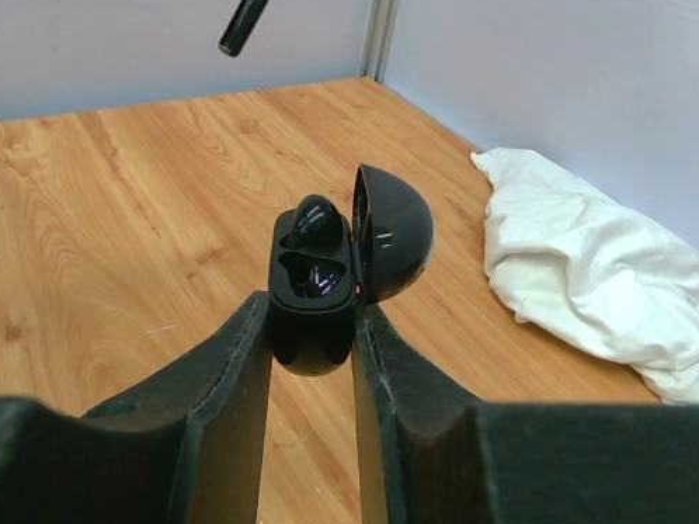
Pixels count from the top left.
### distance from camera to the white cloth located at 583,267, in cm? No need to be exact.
47

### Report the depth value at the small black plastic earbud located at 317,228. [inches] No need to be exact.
5

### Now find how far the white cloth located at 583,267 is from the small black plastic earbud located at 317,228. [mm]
400

